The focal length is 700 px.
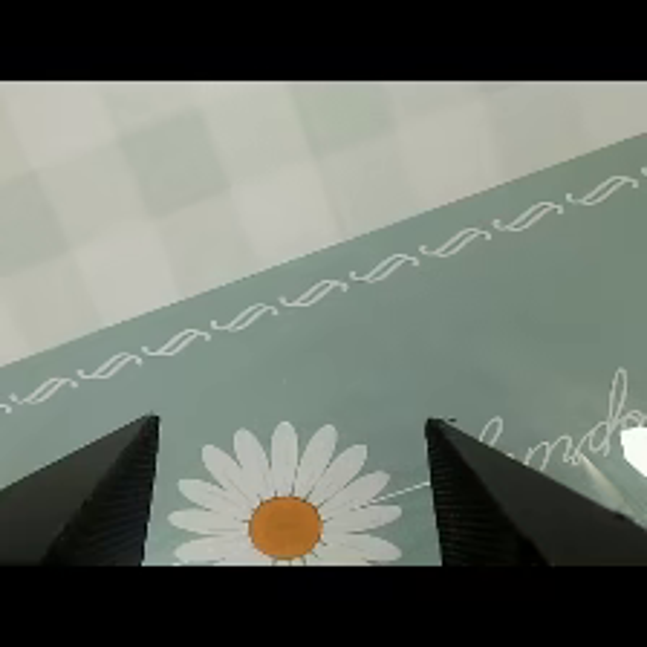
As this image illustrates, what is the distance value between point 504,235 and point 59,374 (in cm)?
21.3

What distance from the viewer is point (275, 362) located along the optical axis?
0.325 meters

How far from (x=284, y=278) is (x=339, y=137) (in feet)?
0.217

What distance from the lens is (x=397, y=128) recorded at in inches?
11.63

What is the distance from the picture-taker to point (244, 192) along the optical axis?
11.85 inches

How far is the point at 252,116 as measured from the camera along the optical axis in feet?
0.957

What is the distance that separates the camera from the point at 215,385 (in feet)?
1.072

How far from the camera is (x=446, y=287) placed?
317 millimetres

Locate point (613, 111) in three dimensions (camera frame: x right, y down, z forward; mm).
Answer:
(133, -95, 296)

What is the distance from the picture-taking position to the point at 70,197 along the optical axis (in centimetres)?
29.9

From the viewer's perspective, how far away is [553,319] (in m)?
0.324

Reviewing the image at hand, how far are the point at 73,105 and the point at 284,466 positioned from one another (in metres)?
0.189

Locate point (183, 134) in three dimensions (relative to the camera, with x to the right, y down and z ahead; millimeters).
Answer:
(-50, -85, 293)

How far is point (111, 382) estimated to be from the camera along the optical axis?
1.064 feet

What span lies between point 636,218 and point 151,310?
8.74 inches

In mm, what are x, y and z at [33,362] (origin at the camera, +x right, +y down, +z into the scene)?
(-124, 13, 320)

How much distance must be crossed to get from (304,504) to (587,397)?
0.148m

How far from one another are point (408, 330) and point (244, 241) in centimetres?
8.6
